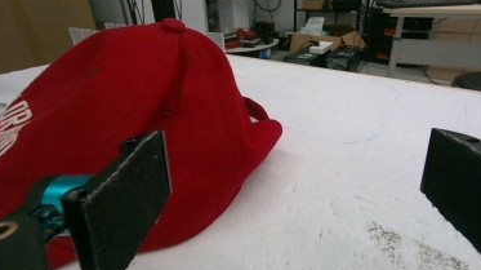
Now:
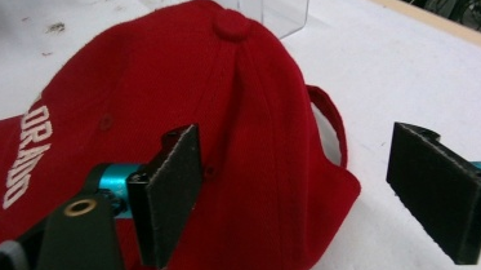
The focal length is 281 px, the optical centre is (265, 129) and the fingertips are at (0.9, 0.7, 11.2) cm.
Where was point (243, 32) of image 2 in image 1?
[182, 28]
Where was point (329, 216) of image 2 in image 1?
[265, 140]
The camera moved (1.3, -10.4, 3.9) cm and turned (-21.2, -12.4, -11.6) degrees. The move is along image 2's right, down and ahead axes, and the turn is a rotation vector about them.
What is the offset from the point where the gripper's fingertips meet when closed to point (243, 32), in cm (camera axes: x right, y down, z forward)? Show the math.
Match in image 1: (182, 28)
Lens distortion: small
Corrected for the turn = (182, 28) rotated by (21.2, 12.4, 11.6) degrees = (271, -120)
Shift in y = -120 − 32 = -152 px
Pixels from centre = -120 − 129 = -249 px
Depth = (focal length × move down − pixels from centre × move ahead) / shift = (281 × (-10.4) − (-249) × 3.9) / (-152) = (-2922.4 − (-971.1)) / (-152) = -1951.3 / (-152) = 12.8 cm
Right of the camera = (x − centre x) × depth / focal length = (243 − 265) × 12.8 / 281 = -1.0 cm
Down from the camera = (y − centre y) × depth / focal length = (32 − 129) × 12.8 / 281 = -4.4 cm
Offset = (right, down, depth) − fingertips = (-1.0, -4.4, 12.8) − (0.9, 0.7, 11.2) = (-1.9, -5.1, 1.6) cm
Would closing now pinch that exact spot? no
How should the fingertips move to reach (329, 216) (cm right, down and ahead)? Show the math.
Match in image 1: (265, 140)
Lens distortion: small
Corrected for the turn = (265, 140) rotated by (21.2, 12.4, 11.6) degrees = (338, 38)
Shift in y = 38 − 216 = -178 px
Pixels from centre = 38 − 129 = -91 px
Depth = (focal length × move down − pixels from centre × move ahead) / shift = (281 × (-10.4) − (-91) × 3.9) / (-178) = (-2922.4 − (-354.9)) / (-178) = -2567.5 / (-178) = 14.4 cm
Right of the camera = (x − centre x) × depth / focal length = (329 − 265) × 14.4 / 281 = 3.3 cm
Down from the camera = (y − centre y) × depth / focal length = (216 − 129) × 14.4 / 281 = 4.5 cm
Offset = (right, down, depth) − fingertips = (3.3, 4.5, 14.4) − (0.9, 0.7, 11.2) = (2.4, 3.8, 3.2) cm
Would closing now pinch that exact spot? no
